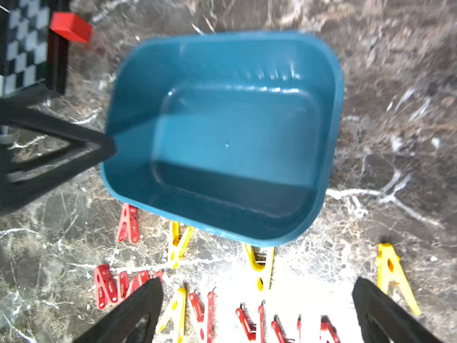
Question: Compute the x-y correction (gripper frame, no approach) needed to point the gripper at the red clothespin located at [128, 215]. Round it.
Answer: left 18 centimeters and down 8 centimeters

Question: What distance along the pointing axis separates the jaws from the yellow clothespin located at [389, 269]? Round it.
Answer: 6 centimeters

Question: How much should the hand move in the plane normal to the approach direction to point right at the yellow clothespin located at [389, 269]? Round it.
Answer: right 12 centimeters and down 6 centimeters

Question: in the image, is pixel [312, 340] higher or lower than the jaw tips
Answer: lower

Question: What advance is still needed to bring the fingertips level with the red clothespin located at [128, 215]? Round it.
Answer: 15 centimeters

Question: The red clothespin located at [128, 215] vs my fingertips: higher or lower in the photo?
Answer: higher

